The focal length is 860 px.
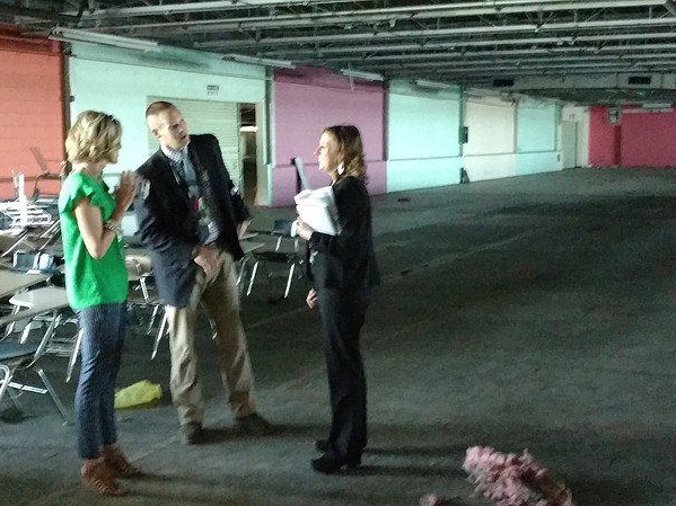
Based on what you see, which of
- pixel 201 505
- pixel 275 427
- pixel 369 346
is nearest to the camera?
pixel 201 505

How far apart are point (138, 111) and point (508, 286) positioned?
308 inches

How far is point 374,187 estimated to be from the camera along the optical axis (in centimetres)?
2122

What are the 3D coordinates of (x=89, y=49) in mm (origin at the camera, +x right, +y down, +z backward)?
(-3752, -3086, -12947)

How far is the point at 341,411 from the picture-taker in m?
3.80

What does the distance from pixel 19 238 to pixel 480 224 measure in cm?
884

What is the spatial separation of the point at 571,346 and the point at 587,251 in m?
5.18

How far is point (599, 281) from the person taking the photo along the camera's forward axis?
8983 millimetres

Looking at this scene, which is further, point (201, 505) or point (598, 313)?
point (598, 313)

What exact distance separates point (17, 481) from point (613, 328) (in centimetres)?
471

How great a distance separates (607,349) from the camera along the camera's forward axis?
612 cm

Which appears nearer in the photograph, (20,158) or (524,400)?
(524,400)

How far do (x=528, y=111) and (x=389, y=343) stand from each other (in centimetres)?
2776

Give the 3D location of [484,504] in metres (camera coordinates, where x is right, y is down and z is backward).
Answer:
(0.60, 1.03, -3.54)

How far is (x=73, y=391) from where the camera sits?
5.11 m

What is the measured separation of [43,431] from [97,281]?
1364 mm

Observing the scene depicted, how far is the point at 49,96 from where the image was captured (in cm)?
1229

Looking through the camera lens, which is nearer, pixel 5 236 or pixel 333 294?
pixel 333 294

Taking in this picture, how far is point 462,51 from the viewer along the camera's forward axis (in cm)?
1667

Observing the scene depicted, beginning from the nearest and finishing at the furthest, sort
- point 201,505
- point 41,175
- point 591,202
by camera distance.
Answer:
1. point 201,505
2. point 41,175
3. point 591,202

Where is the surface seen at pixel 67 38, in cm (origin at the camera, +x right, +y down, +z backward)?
(-370, -293, -1171)

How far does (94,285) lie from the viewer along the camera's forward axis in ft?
11.3

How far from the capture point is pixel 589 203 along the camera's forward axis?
18653 mm
